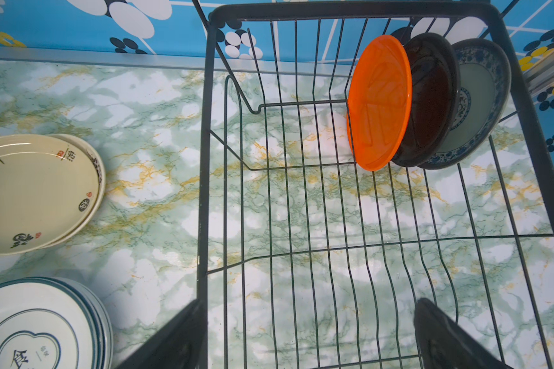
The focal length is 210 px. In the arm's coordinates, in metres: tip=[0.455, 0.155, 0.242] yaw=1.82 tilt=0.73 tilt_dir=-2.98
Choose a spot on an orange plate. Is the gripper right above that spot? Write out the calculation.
Orange plate: at (380, 87)
Spot straight below the gripper: (293, 269)
Offset right in the picture ≈ 0.103 m
Offset up in the picture ≈ 0.210 m
Picture right, in the arm's axes = (cos(yaw), sin(yaw)) = (cos(1.82), sin(1.82)) = (-0.247, 0.969)
Picture up, in the arm's axes = (-sin(yaw), cos(yaw)) = (-0.969, -0.247)
Move = offset right * picture right + offset up * picture up = 0.103 * (-0.247, 0.969) + 0.210 * (-0.969, -0.247) = (-0.229, 0.048) m
Goal = tip + move = (0.455, 0.155) + (-0.229, 0.048) = (0.226, 0.203) m
Distance to move = sqrt((-0.229)^2 + 0.048^2) = 0.234 m
Lined up (within 0.02 m)? 0.234 >= 0.02, so no
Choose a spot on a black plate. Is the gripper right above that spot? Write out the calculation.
Black plate: at (434, 66)
Spot straight below the gripper: (293, 269)
Offset right in the picture ≈ 0.152 m
Offset up in the picture ≈ 0.214 m
Picture right, in the arm's axes = (cos(yaw), sin(yaw)) = (cos(1.82), sin(1.82)) = (-0.247, 0.969)
Picture up, in the arm's axes = (-sin(yaw), cos(yaw)) = (-0.969, -0.247)
Move = offset right * picture right + offset up * picture up = 0.152 * (-0.247, 0.969) + 0.214 * (-0.969, -0.247) = (-0.245, 0.094) m
Goal = tip + move = (0.455, 0.155) + (-0.245, 0.094) = (0.210, 0.249) m
Distance to move = sqrt((-0.245)^2 + 0.094^2) = 0.262 m
Lined up (within 0.02 m)? 0.262 >= 0.02, so no
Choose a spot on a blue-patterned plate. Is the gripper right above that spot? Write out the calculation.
Blue-patterned plate: at (481, 57)
Spot straight below the gripper: (293, 269)
Offset right in the picture ≈ 0.205 m
Offset up in the picture ≈ 0.223 m
Picture right, in the arm's axes = (cos(yaw), sin(yaw)) = (cos(1.82), sin(1.82)) = (-0.247, 0.969)
Picture up, in the arm's axes = (-sin(yaw), cos(yaw)) = (-0.969, -0.247)
Move = offset right * picture right + offset up * picture up = 0.205 * (-0.247, 0.969) + 0.223 * (-0.969, -0.247) = (-0.267, 0.144) m
Goal = tip + move = (0.455, 0.155) + (-0.267, 0.144) = (0.188, 0.299) m
Distance to move = sqrt((-0.267)^2 + 0.144^2) = 0.303 m
Lined up (within 0.02 m)? 0.303 >= 0.02, so no
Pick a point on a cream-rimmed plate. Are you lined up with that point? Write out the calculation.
Cream-rimmed plate: at (57, 180)
Spot straight below the gripper: (293, 269)
Offset right in the picture ≈ -0.344 m
Offset up in the picture ≈ 0.114 m
Picture right, in the arm's axes = (cos(yaw), sin(yaw)) = (cos(1.82), sin(1.82)) = (-0.247, 0.969)
Picture up, in the arm's axes = (-sin(yaw), cos(yaw)) = (-0.969, -0.247)
Move = offset right * picture right + offset up * picture up = -0.344 * (-0.247, 0.969) + 0.114 * (-0.969, -0.247) = (-0.025, -0.361) m
Goal = tip + move = (0.455, 0.155) + (-0.025, -0.361) = (0.430, -0.206) m
Distance to move = sqrt((-0.025)^2 + (-0.361)^2) = 0.362 m
Lined up (within 0.02 m)? 0.362 >= 0.02, so no
